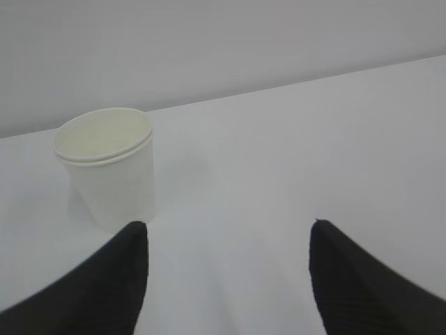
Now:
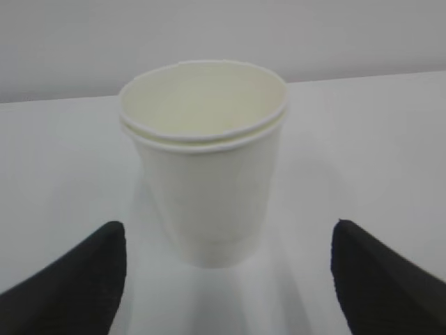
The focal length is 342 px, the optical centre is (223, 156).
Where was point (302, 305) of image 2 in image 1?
[177, 239]
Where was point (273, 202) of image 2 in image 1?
[164, 188]
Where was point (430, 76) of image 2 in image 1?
[276, 89]
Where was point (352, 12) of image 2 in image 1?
[215, 52]
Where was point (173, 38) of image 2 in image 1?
[86, 82]
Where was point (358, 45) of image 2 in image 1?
[225, 72]
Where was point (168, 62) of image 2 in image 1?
[85, 99]
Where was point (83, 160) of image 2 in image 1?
[29, 182]
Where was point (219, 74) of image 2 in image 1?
[113, 116]
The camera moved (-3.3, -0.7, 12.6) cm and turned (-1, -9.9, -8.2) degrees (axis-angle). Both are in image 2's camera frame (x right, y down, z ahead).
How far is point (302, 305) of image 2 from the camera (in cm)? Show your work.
Match in image 1: (177, 239)
Lens distortion: small
With the camera's turn undone = (177, 239) rotated by (1, 9.9, 8.2) degrees = (225, 229)
Shift in x = 225 - 302 = -77 px
Pixels from centre = 225 - 223 = 2 px
Depth = (focal length * move right - pixels from centre * move ahead) / shift = (342 * (-3.3) - 2 * 12.6) / (-77) = (-1128.6 - 25.2) / (-77) = -1153.8 / (-77) = 15.0 cm
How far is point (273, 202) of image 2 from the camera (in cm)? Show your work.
Match in image 1: (164, 188)
Lens distortion: small
With the camera's turn undone = (164, 188) rotated by (1, 9.9, 8.2) degrees = (220, 177)
Shift in x = 220 - 273 = -53 px
Pixels from centre = 220 - 223 = -3 px
Depth = (focal length * move right - pixels from centre * move ahead) / shift = (342 * (-3.3) - (-3) * 12.6) / (-53) = (-1128.6 - (-37.8)) / (-53) = -1090.8 / (-53) = 20.6 cm
